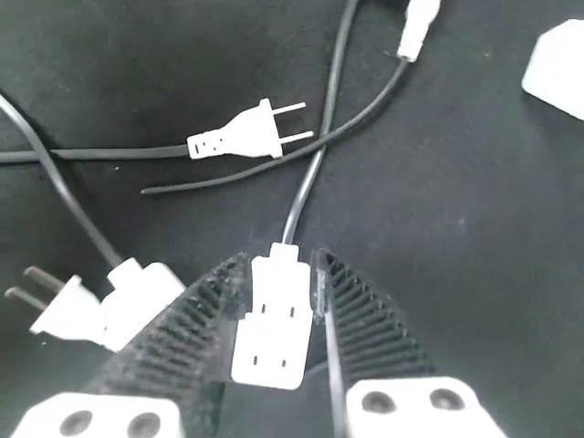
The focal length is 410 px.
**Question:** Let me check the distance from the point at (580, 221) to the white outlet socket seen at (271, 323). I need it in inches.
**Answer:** 6

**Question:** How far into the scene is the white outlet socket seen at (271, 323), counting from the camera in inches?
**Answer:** 7

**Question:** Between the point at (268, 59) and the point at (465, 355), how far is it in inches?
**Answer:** 7

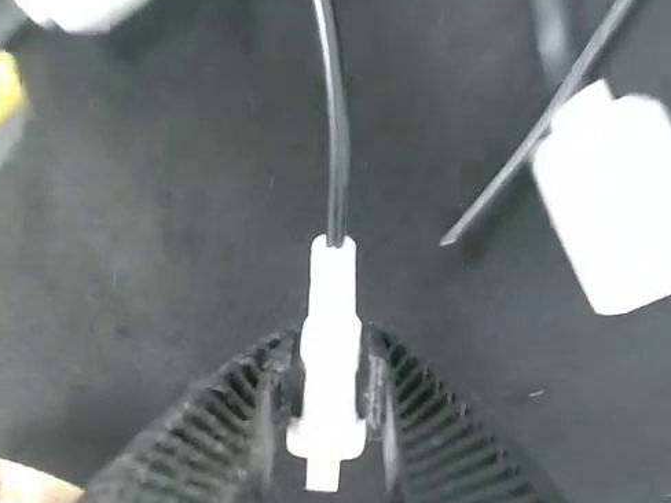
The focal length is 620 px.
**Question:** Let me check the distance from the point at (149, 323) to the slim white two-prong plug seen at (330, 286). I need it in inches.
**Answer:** 4

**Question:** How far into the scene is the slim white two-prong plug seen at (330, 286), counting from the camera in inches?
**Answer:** 5

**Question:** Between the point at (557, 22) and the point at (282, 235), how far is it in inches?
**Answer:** 4

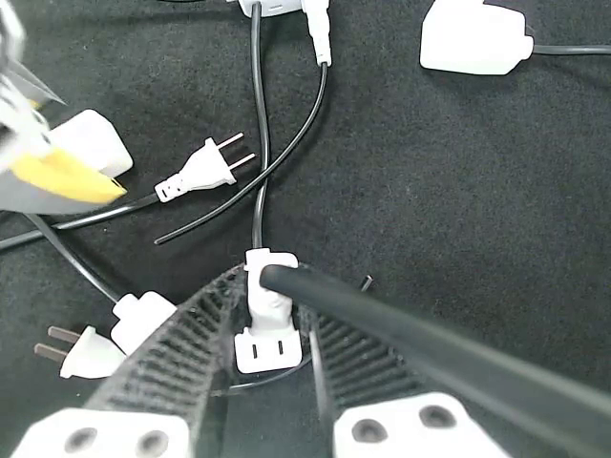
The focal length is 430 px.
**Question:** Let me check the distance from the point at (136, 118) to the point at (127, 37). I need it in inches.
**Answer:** 2

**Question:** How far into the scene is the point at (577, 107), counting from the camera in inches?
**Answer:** 9

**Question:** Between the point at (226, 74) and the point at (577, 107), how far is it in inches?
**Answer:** 7

